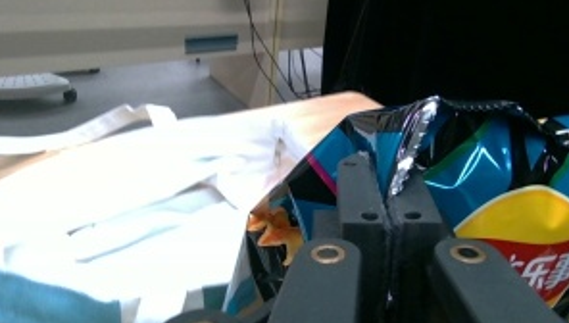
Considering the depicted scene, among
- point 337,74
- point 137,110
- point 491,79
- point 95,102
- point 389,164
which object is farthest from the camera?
point 95,102

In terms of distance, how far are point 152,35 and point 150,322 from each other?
4.745 feet

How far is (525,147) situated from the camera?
0.11 metres

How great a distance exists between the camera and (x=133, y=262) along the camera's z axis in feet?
1.30

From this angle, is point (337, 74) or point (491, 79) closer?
point (491, 79)

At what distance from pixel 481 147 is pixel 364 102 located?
2.204 feet

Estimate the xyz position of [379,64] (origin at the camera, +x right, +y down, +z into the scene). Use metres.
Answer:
(0.391, -0.396, 1.671)

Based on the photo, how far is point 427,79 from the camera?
1.59 meters

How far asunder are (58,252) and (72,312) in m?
0.15

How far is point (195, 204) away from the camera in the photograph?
45.8 centimetres

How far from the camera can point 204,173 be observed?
0.45 meters

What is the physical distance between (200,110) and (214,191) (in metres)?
1.59

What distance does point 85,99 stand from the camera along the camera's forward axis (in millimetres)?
1992

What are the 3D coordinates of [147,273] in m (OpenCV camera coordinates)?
(-0.121, 0.101, 0.388)

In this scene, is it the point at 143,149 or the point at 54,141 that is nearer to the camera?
the point at 143,149

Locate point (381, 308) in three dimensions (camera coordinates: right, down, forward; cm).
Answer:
(2.0, 3.0, 8.3)

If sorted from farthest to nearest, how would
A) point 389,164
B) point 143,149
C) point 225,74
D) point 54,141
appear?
1. point 225,74
2. point 54,141
3. point 143,149
4. point 389,164

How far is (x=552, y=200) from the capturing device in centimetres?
11.1

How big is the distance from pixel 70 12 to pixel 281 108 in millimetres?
996

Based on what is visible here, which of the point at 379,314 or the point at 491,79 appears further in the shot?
the point at 491,79

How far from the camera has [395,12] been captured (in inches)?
60.61

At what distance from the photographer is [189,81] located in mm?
2279

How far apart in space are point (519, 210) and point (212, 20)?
5.341 ft
